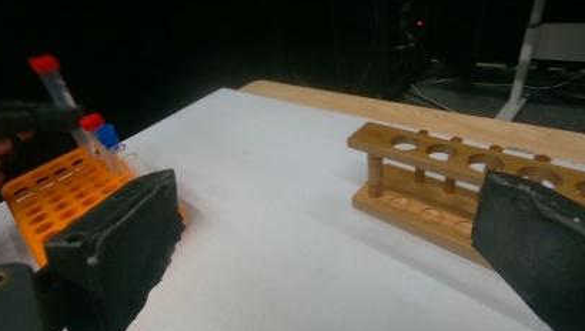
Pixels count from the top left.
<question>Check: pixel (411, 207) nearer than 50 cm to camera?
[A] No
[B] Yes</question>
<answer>[B] Yes</answer>
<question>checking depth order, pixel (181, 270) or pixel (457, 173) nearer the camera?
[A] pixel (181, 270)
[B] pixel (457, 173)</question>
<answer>[B] pixel (457, 173)</answer>
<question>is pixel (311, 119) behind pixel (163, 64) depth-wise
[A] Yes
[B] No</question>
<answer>[B] No</answer>
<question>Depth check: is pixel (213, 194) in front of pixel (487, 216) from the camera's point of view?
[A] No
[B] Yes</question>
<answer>[A] No</answer>
